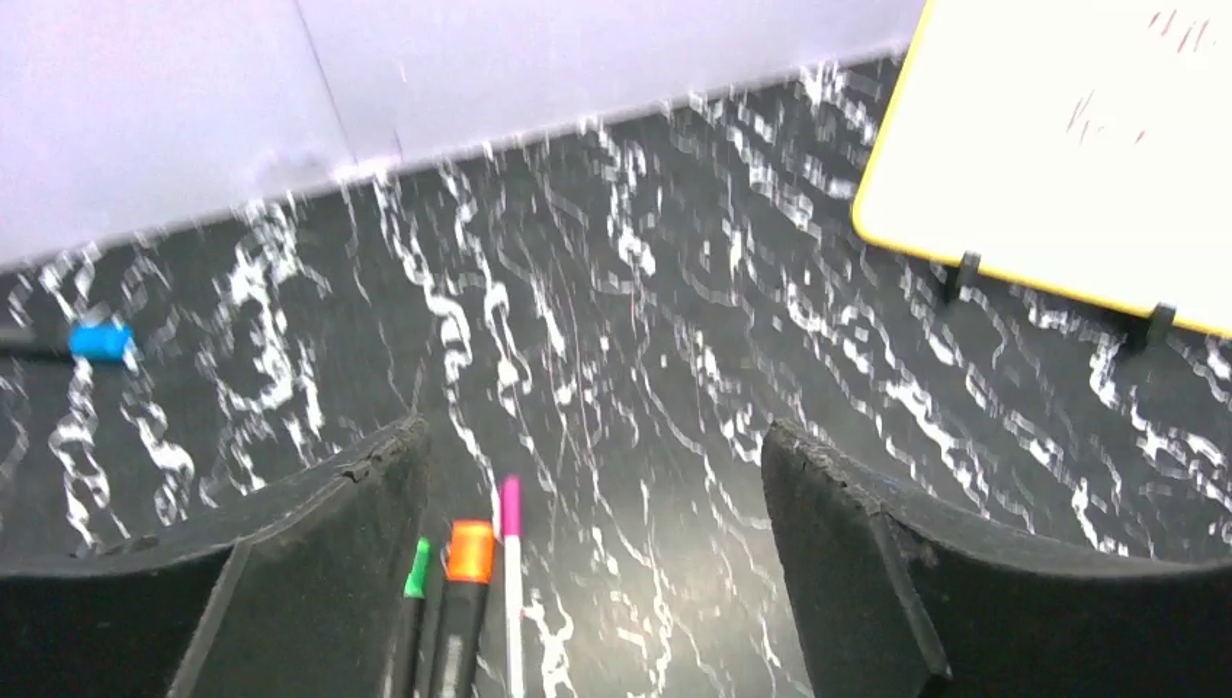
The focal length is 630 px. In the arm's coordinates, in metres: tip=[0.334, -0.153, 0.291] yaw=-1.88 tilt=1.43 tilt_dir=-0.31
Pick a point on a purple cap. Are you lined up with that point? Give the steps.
Purple cap: at (510, 490)
Where the gripper would land, going straight down: (586, 622)
Offset right in the picture ≈ -0.052 m
Offset up in the picture ≈ 0.082 m
Picture right, in the arm's axes = (cos(yaw), sin(yaw)) = (cos(-1.88), sin(-1.88)) = (-0.304, -0.953)
Picture up, in the arm's axes = (-sin(yaw), cos(yaw)) = (0.953, -0.304)
Move = offset right * picture right + offset up * picture up = -0.052 * (-0.304, -0.953) + 0.082 * (0.953, -0.304) = (0.094, 0.025) m
New position = tip + move = (0.334, -0.153) + (0.094, 0.025) = (0.428, -0.128) m
Length of the move = sqrt(0.094^2 + 0.025^2) = 0.097 m
Lined up (within 0.02 m)? 0.097 >= 0.02, so no
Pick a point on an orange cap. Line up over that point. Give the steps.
Orange cap: at (472, 544)
Where the gripper would land, going straight down: (586, 622)
Offset right in the picture ≈ -0.073 m
Offset up in the picture ≈ 0.044 m
Picture right, in the arm's axes = (cos(yaw), sin(yaw)) = (cos(-1.88), sin(-1.88)) = (-0.304, -0.953)
Picture up, in the arm's axes = (-sin(yaw), cos(yaw)) = (0.953, -0.304)
Move = offset right * picture right + offset up * picture up = -0.073 * (-0.304, -0.953) + 0.044 * (0.953, -0.304) = (0.064, 0.056) m
New position = tip + move = (0.334, -0.153) + (0.064, 0.056) = (0.398, -0.097) m
Length of the move = sqrt(0.064^2 + 0.056^2) = 0.085 m
Already lined up (within 0.02 m)? 0.085 >= 0.02, so no
